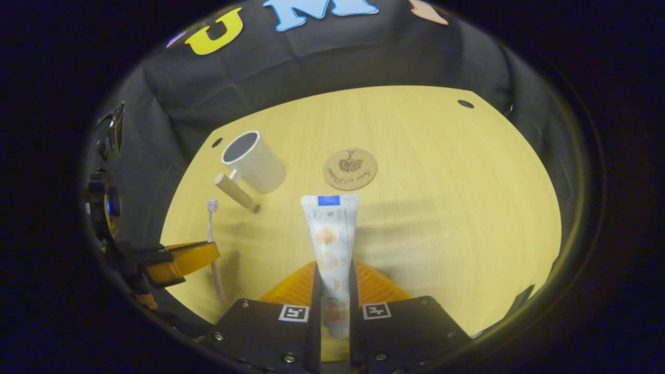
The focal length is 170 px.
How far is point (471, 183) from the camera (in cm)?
20.1
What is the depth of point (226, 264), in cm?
22.3
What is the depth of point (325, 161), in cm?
30.1
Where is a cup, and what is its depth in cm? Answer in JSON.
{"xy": [252, 162], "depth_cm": 21.9}
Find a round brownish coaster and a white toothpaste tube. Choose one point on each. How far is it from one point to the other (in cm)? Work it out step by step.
Round brownish coaster: pixel (349, 167), depth ≈ 28.1 cm
White toothpaste tube: pixel (329, 211), depth ≈ 11.7 cm
Gap across the image ≈ 7.1 cm
Depth gap = 28.1 - 11.7 = 16.4 cm
Straight-line distance = √(gap across the image² + depth gap²) = √(7.1² + 16.4²) = 17.9 cm
